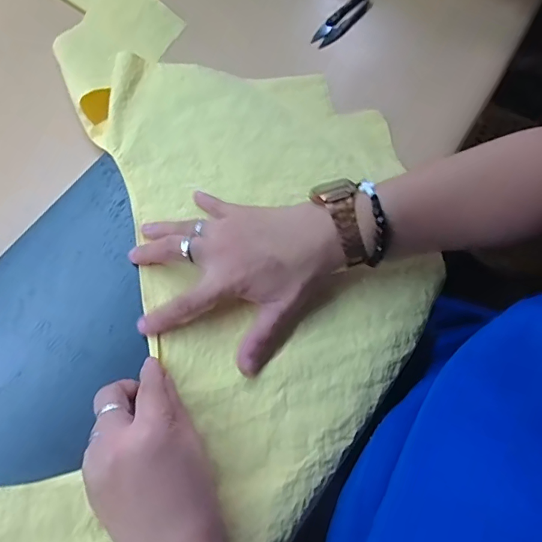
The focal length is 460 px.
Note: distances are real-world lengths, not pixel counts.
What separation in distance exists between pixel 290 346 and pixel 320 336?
0.026 meters

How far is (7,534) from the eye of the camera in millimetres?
300

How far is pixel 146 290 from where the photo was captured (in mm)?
382

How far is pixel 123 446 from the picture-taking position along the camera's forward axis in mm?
272

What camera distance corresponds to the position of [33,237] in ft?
1.299

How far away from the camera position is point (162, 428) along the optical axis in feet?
0.942

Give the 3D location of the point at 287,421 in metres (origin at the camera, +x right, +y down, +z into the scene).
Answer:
(0.012, 0.112, 0.343)

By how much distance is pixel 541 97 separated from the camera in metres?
1.269

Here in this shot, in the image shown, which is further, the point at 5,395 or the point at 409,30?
the point at 409,30

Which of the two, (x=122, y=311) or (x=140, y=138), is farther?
(x=140, y=138)

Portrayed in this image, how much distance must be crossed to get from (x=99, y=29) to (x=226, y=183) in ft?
0.753

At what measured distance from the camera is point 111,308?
374 millimetres

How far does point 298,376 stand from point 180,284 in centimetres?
12.3

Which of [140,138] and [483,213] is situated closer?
[483,213]

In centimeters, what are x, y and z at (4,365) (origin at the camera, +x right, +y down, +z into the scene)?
(-19.6, 7.0, 35.0)

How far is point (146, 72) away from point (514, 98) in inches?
46.85

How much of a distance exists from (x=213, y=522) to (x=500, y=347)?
197mm

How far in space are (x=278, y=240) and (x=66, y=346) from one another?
18.0 centimetres

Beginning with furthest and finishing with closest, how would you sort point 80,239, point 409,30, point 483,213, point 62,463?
1. point 409,30
2. point 80,239
3. point 483,213
4. point 62,463

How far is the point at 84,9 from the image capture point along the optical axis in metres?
0.514

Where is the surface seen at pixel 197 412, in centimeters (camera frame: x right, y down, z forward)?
(-5.5, 10.6, 34.6)

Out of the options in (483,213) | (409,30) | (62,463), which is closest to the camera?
(62,463)

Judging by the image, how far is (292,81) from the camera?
49.7cm
